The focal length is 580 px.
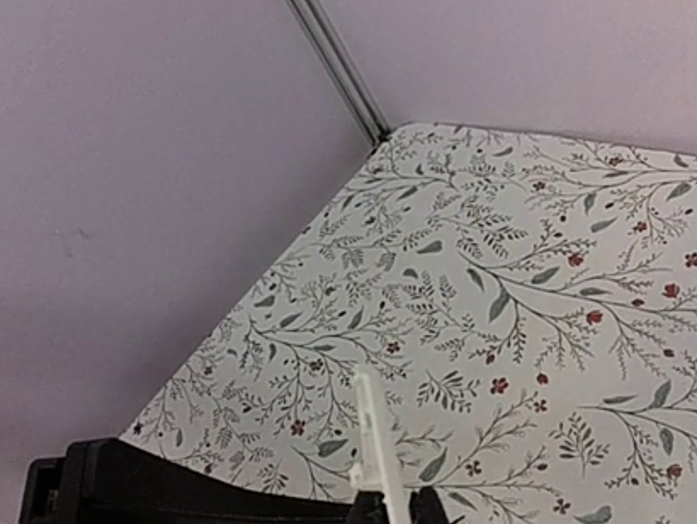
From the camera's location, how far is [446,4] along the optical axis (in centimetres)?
63.3

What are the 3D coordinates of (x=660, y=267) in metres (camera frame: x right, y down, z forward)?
(0.284, 0.010, 0.478)

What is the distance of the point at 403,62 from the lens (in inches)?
30.23

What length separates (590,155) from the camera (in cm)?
62.2

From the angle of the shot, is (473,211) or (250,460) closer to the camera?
(250,460)

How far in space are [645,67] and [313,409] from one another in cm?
48.8

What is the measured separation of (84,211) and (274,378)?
0.308 metres

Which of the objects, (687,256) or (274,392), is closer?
(687,256)

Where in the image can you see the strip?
[373,429]

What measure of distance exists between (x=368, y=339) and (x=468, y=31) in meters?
0.378

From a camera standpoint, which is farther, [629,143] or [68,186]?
[68,186]

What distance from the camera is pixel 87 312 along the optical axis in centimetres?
69.2

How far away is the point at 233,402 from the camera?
64.2 cm

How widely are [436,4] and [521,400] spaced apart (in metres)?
0.463

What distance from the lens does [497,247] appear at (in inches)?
23.77

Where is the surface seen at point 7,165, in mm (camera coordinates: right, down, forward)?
(-397, -103, 589)

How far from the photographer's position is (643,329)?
1.474 ft

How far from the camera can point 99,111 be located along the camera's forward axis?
2.126 ft
